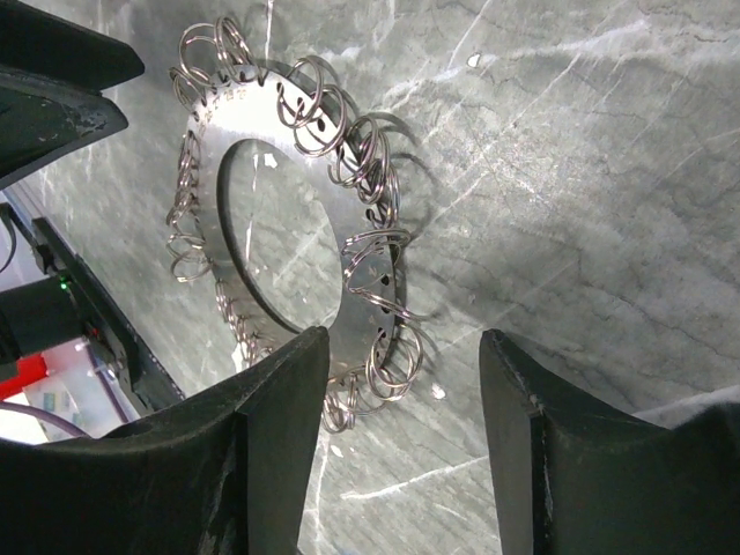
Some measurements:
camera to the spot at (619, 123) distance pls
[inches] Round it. Roughly 4 inches.
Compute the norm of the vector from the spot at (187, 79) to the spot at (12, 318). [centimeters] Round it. Roughly 34 centimeters.
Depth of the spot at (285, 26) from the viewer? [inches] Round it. Roughly 7 inches.
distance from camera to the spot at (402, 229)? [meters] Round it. Roughly 0.16 meters.
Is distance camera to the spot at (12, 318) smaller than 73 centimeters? Yes.
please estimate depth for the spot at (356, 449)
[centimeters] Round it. Roughly 24 centimeters.
